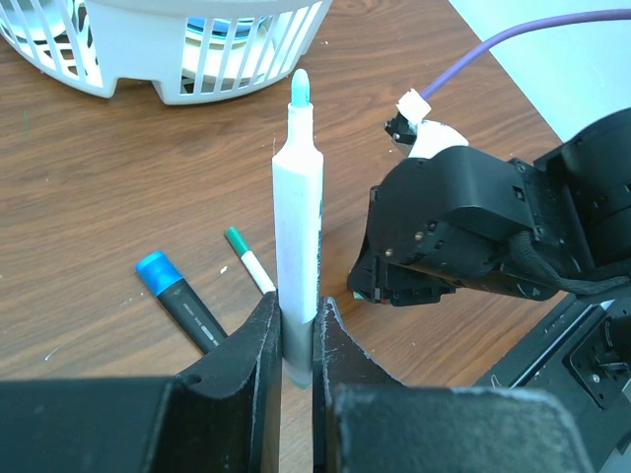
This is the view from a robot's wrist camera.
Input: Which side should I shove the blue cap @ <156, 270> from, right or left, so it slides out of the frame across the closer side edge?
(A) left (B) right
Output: (B) right
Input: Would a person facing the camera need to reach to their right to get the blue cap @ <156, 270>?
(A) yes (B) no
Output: (A) yes
